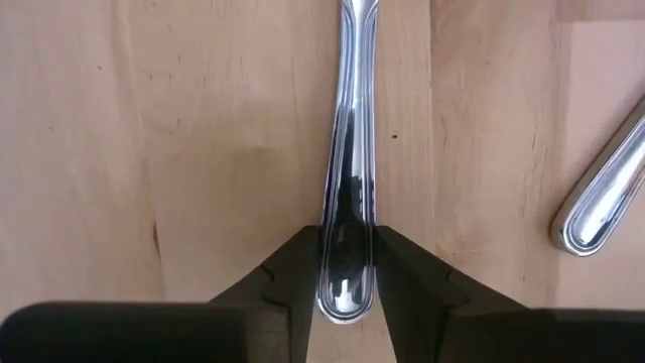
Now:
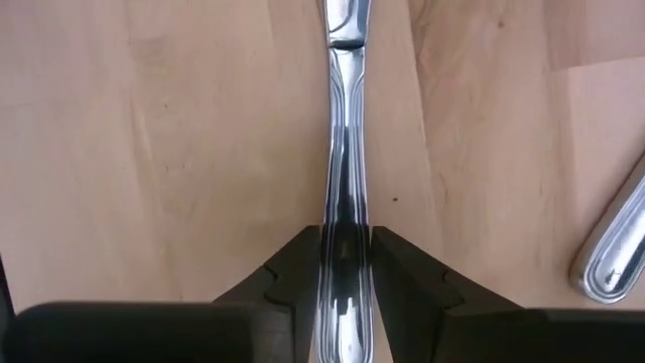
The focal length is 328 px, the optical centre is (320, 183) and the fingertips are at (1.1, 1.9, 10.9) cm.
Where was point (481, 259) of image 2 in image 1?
[471, 208]
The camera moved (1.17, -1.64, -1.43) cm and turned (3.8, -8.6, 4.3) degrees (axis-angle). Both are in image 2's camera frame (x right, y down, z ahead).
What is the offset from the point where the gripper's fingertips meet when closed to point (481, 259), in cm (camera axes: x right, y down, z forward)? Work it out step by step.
In image 1: (471, 208)
Lens distortion: small
With the camera's turn undone = (471, 208) rotated by (-3.8, 8.6, -4.3) degrees = (539, 219)
Disparity in x = 539 - 481 = 58 px
Pixels from centre = 539 - 320 = 219 px
Depth = (focal length * move right - pixels from centre * move ahead) / disparity = (328 * 1.17 - 219 * (-1.43)) / 58 = (383.76 - (-313.17)) / 58 = 696.93 / 58 = 12.0 cm
Right of the camera = (x - centre x) * depth / focal length = (481 - 320) * 12.0 / 328 = 5.9 cm
Down from the camera = (y - centre y) * depth / focal length = (259 - 183) * 12.0 / 328 = 2.8 cm
From the fingertips = (right, down, depth) - fingertips = (5.9, 2.8, 12.0) - (1.1, 1.9, 10.9) = (4.8, 0.9, 1.1) cm
If I closed now, would that point be between the fingertips? maybe
